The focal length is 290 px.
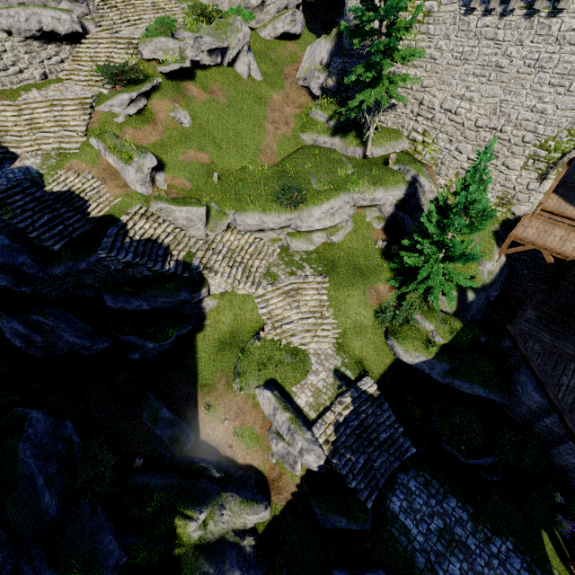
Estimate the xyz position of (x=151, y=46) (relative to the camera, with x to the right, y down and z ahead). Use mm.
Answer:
(-7915, -14028, 16719)

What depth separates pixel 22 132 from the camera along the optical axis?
15797mm

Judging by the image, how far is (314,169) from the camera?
716 inches

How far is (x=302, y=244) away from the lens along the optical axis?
57.8 ft

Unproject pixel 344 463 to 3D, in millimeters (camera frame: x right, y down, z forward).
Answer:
(2555, 7866, 12875)

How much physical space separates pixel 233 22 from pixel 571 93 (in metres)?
21.3

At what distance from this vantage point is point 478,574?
1146 cm

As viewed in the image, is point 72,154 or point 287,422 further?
point 72,154

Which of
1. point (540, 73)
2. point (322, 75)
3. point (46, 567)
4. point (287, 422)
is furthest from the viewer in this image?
point (322, 75)

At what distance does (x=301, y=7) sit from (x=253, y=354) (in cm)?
2975

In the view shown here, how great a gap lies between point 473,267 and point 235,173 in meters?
15.7

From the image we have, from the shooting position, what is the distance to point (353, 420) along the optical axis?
13602 millimetres

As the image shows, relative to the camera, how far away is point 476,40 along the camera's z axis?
14.6 meters

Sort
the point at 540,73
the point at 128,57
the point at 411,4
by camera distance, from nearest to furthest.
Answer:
the point at 540,73 < the point at 411,4 < the point at 128,57

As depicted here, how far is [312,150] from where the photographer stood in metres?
19.5

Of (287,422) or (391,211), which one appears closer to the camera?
(287,422)

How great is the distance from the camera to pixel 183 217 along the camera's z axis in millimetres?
16016

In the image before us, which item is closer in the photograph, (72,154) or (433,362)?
(433,362)

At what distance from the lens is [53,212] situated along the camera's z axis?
1404cm

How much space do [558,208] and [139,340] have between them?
78.9 feet

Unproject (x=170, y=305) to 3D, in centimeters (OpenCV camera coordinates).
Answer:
(-603, 90, 1479)

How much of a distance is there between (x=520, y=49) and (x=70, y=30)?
2506 centimetres

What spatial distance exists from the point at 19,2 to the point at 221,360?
2283 centimetres
